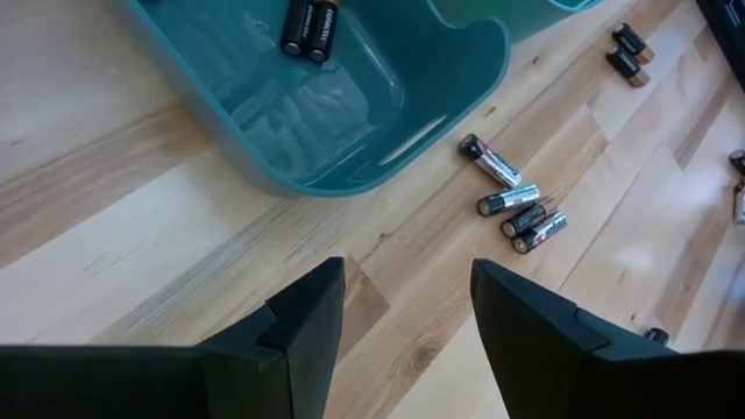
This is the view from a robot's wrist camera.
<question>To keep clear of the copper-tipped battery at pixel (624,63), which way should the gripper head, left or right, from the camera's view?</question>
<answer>Left.</answer>
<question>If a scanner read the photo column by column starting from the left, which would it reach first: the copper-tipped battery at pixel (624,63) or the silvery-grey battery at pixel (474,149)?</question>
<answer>The silvery-grey battery.</answer>
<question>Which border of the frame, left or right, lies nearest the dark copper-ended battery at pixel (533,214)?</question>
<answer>Right.</answer>
